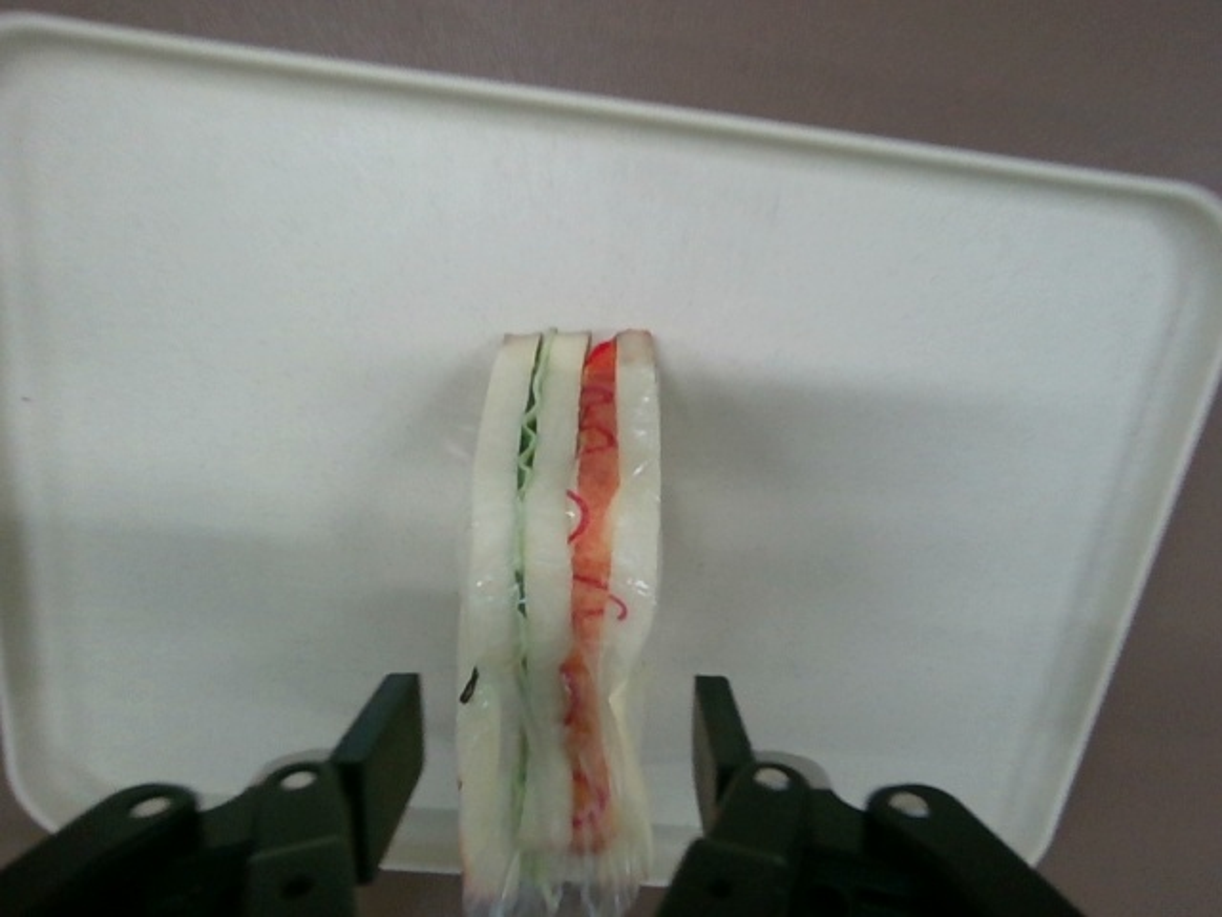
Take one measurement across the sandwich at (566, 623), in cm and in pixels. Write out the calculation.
Actual size ≈ 4.7 cm
Edges: (459, 621), (652, 626)
Size in pixels = √((652 − 459)² + (626 − 621)²) = 193 px
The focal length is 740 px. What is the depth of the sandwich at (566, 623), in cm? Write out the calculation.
Depth = focal length × actual size / size in pixels = 740 × 4.7 / 193 = 18.0 cm
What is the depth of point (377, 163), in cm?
21.1
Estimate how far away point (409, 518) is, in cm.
24.2
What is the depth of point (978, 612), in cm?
26.2
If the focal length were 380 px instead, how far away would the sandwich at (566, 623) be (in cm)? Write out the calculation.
Depth = focal length × actual size / size in pixels = 380 × 4.7 / 193 = 9.3 cm
